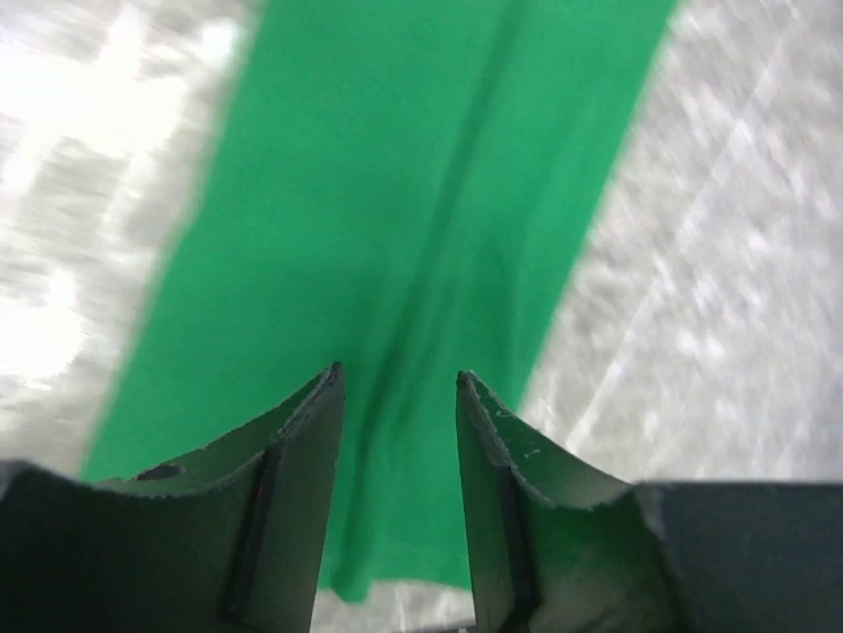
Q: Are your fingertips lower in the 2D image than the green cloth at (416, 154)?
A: Yes.
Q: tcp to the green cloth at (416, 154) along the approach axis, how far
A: The axial distance from the jaws to the green cloth at (416, 154) is 0.111 meters.
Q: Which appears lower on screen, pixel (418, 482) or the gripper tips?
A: Pixel (418, 482) is lower in the photo.
